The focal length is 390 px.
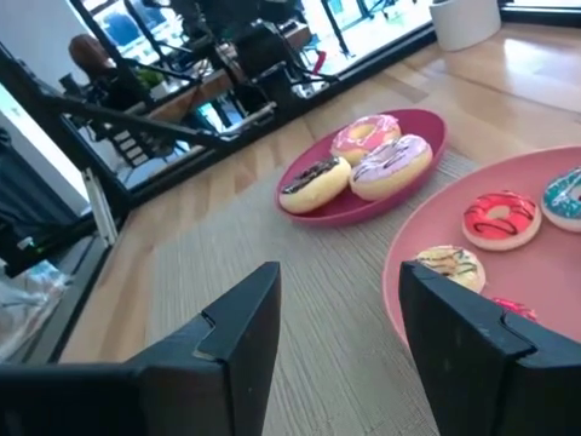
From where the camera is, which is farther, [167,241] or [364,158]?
[167,241]

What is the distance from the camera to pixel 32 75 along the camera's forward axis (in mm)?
637

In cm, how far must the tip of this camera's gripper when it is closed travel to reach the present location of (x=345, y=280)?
21.9

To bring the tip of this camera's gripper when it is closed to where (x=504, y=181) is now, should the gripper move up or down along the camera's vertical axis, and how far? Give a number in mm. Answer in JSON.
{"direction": "up", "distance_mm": 46}

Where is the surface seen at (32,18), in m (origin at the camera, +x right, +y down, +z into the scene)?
(-2.216, -1.713, 3.459)

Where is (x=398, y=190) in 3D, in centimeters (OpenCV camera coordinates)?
(9.7, -2.4, 34.6)

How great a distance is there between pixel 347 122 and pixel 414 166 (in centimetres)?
26.1

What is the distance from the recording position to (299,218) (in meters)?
0.398

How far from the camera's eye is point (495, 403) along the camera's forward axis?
2.46 inches

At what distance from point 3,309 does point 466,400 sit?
11.046 ft

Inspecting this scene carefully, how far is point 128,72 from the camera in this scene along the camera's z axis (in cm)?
175.3

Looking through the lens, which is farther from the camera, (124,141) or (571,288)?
(124,141)

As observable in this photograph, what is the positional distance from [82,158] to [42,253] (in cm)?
23.5

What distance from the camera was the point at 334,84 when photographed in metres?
0.703

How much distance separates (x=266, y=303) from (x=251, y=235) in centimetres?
38.2

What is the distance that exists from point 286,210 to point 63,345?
1.027ft

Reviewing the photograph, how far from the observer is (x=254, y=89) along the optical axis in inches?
27.54

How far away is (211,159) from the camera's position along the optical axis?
2.434 ft

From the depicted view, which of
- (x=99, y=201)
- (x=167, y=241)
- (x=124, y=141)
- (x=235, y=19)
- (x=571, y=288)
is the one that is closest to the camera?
(x=571, y=288)

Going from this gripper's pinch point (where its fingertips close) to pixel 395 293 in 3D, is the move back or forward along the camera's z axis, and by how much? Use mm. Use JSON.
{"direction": "forward", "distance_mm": 142}

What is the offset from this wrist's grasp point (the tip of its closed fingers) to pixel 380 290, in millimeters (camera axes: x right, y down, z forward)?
(53, 37, 187)

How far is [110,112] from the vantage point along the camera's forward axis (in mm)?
680

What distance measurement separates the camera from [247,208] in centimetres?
52.5

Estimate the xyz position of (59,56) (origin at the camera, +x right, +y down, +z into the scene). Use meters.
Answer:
(-2.060, -1.448, 3.596)

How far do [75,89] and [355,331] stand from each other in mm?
1886

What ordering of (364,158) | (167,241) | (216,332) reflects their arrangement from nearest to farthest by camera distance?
(216,332), (364,158), (167,241)

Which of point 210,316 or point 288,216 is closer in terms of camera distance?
point 210,316
